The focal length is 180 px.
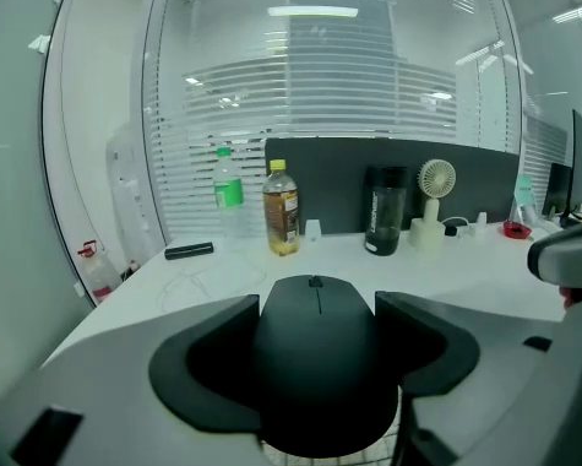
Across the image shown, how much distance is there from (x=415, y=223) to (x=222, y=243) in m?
0.494

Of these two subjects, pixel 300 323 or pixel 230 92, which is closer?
pixel 300 323

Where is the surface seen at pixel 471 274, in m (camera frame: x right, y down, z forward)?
(0.359, 0.098, 0.275)

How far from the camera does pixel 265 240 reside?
48.8 centimetres

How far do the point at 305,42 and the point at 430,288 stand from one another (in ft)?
2.084

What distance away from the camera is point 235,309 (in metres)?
0.083

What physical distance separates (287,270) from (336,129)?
358 mm

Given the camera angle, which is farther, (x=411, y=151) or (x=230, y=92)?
(x=230, y=92)

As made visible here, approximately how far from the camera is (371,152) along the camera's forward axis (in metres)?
0.364

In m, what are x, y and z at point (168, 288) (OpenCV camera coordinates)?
(-0.235, 0.110, 0.330)

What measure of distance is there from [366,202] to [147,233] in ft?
2.170

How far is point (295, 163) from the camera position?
1.287 ft

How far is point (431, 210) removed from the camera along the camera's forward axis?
36.4 centimetres

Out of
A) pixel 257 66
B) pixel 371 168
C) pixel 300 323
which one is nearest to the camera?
pixel 300 323

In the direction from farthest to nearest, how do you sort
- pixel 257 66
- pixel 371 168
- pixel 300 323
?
pixel 257 66, pixel 371 168, pixel 300 323

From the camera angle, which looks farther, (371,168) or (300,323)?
(371,168)

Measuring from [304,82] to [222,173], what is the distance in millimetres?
306

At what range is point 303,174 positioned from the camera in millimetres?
401

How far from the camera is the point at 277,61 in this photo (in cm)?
35.8

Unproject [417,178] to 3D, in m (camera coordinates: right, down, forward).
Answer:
(0.308, -0.129, 0.376)

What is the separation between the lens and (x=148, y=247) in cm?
57.2

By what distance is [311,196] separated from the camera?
1.388 feet

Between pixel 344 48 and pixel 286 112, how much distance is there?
24.1 cm
